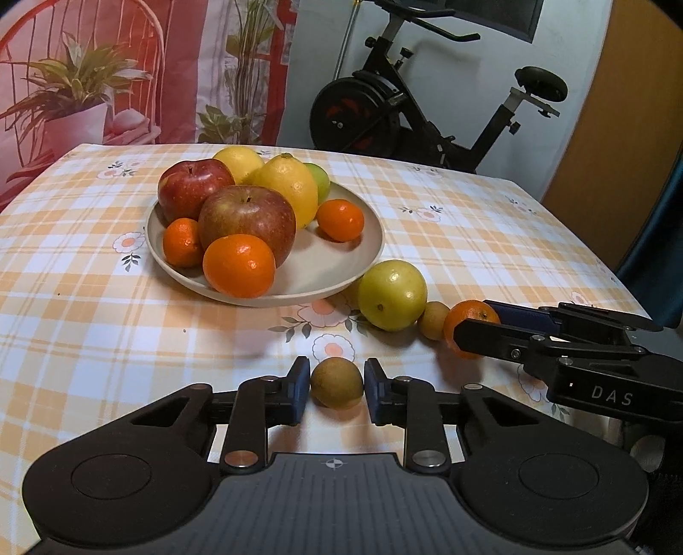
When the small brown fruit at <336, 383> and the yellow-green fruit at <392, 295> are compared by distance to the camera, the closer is the small brown fruit.
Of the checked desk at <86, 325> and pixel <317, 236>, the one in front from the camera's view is the checked desk at <86, 325>.
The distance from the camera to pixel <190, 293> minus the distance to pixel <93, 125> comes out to -21 cm.
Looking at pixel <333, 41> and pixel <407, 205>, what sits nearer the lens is pixel <407, 205>.
